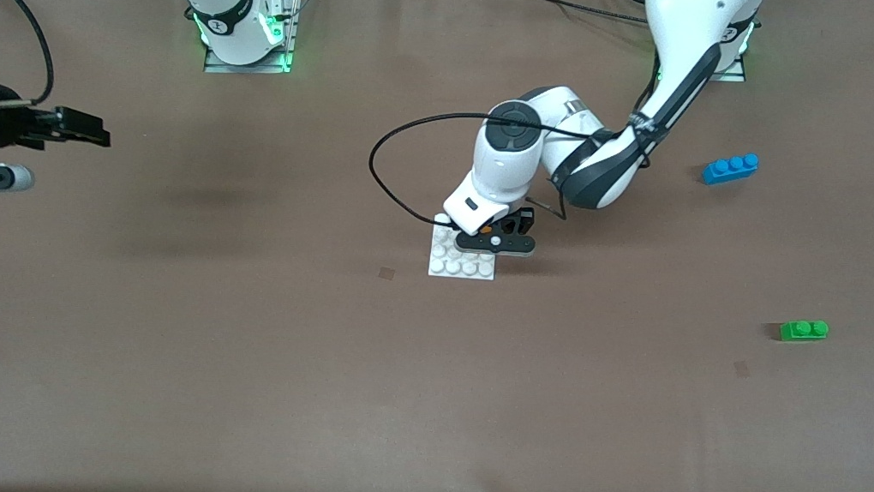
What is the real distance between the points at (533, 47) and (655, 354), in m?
0.72
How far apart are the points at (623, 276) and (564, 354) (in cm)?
20.0
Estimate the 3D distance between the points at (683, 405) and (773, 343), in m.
0.22
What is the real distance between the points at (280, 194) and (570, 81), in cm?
68.0
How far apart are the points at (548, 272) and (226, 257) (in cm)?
64.8
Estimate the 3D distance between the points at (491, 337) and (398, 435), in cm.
24.8
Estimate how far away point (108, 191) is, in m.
1.17
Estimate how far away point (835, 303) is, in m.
1.09
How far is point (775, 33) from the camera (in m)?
1.30
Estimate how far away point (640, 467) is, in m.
0.99
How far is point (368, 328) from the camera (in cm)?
107.6
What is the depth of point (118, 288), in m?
1.10
